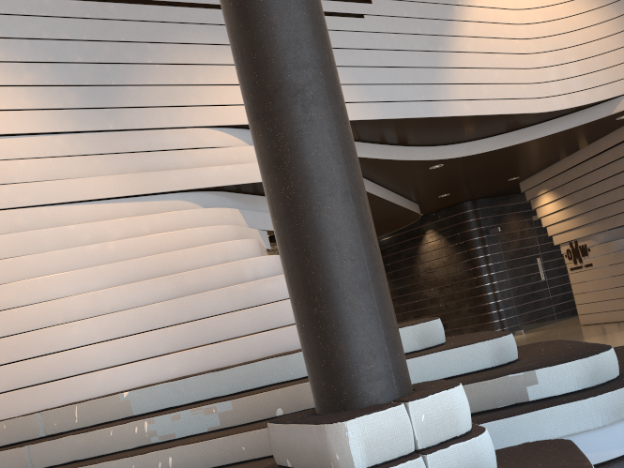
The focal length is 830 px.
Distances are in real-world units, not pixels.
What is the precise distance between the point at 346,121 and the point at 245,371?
237 centimetres

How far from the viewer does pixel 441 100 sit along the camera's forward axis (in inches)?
355

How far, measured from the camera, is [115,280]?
5813 mm

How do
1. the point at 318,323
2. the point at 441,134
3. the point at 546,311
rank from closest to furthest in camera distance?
the point at 318,323
the point at 441,134
the point at 546,311

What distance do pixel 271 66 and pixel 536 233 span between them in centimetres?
1273

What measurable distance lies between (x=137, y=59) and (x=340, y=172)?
4.25 metres

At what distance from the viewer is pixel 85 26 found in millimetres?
6622

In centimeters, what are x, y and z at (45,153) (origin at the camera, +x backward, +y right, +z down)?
(-619, -196, -59)

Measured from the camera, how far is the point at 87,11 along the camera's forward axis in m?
6.66

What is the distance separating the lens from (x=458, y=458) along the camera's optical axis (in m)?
2.77

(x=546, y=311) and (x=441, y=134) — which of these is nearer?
(x=441, y=134)

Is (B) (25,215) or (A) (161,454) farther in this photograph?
(B) (25,215)

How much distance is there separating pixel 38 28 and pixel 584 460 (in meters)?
5.18

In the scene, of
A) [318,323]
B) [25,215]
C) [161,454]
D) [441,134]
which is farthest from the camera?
[441,134]

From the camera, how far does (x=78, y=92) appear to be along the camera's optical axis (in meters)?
6.45

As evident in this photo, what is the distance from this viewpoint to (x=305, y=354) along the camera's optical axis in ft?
10.0

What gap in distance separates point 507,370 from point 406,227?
41.5 ft

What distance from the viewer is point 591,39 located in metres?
10.2

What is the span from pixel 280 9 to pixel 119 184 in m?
3.63

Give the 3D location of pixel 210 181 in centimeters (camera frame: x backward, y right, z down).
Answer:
(-688, -83, -43)

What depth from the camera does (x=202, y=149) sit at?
701 centimetres

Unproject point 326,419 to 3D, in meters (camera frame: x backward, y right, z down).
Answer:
(-2.80, 0.05, 0.64)
